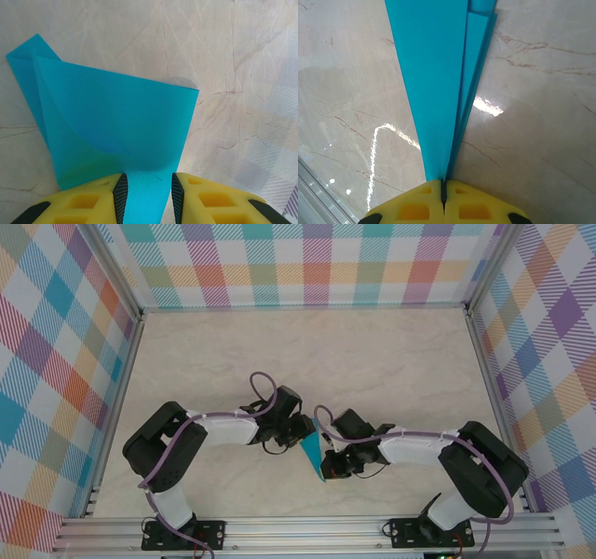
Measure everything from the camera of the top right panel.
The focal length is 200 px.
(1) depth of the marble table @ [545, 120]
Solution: 2.4 inches.
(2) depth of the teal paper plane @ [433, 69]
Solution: 2.9 inches.
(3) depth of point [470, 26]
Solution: 2.4 inches.
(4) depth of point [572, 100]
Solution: 2.2 inches.
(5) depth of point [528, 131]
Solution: 2.5 inches.
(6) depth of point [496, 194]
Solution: 3.1 inches.
